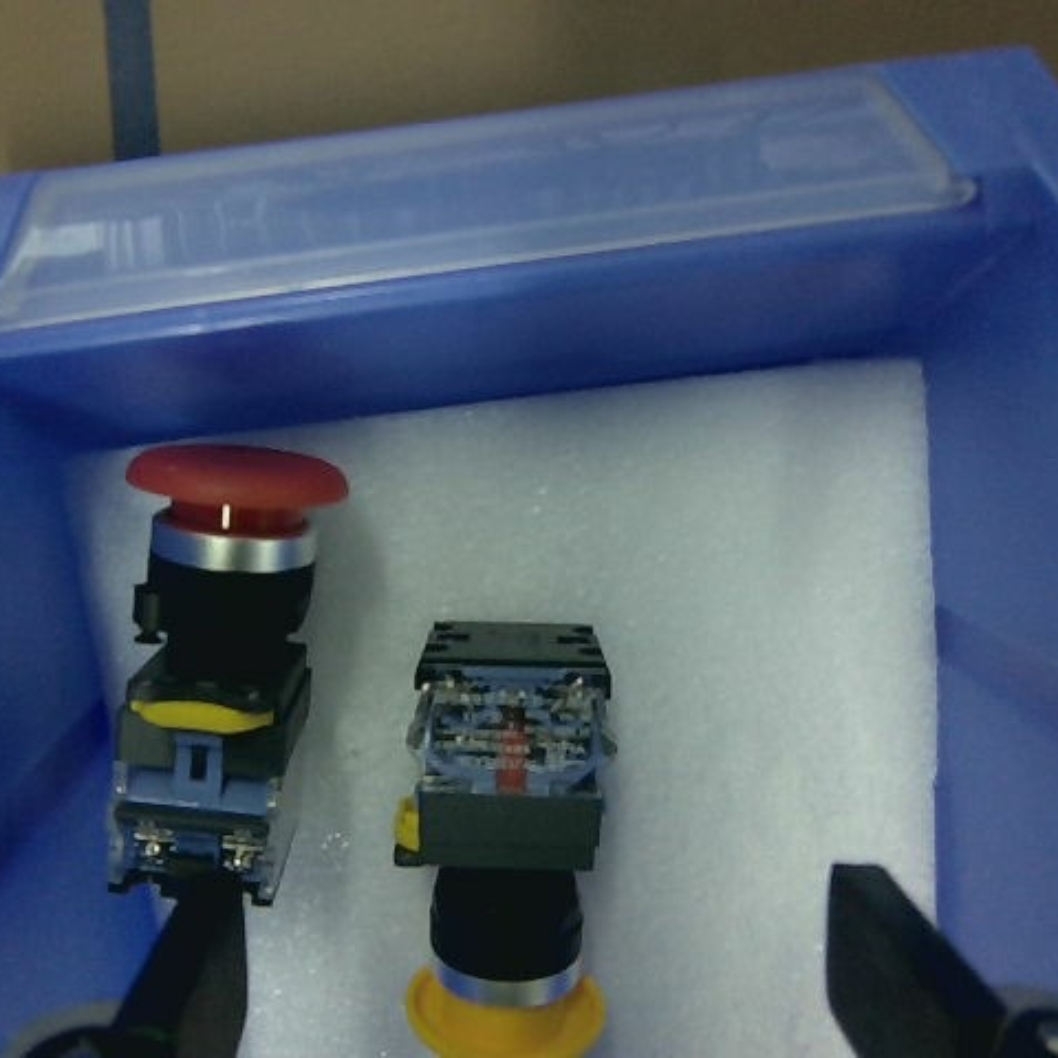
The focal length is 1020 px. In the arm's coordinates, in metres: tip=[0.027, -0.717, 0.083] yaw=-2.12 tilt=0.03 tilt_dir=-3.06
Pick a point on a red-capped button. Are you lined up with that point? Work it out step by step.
Red-capped button: pixel (239, 490)
Where the gripper would land: (516, 833)
Offset right in the image: about -0.047 m
Offset up in the image: about 0.064 m
Image right, in the arm's axes = (cos(yaw), sin(yaw)) = (cos(-2.12), sin(-2.12)) = (-0.522, -0.853)
Image up, in the arm's axes = (-sin(yaw), cos(yaw)) = (0.853, -0.522)
Move = offset right * image right + offset up * image up = -0.047 * (-0.522, -0.853) + 0.064 * (0.853, -0.522) = (0.079, 0.007) m
Goal = tip + move = (0.027, -0.717) + (0.079, 0.007) = (0.106, -0.710) m
Length of the move = sqrt(0.079^2 + 0.007^2) = 0.079 m
Lined up (within 0.02 m)? 0.079 >= 0.02, so no
